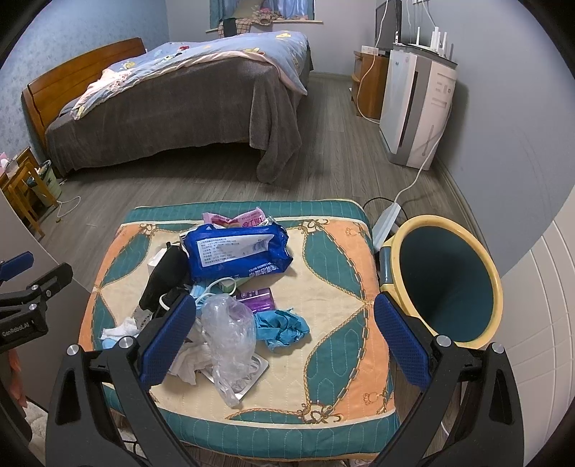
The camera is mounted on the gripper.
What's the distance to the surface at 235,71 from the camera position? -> ~59.5 cm.
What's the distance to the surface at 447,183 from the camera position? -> ~80.7 cm.
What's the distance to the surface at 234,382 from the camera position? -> ~21.4 cm.
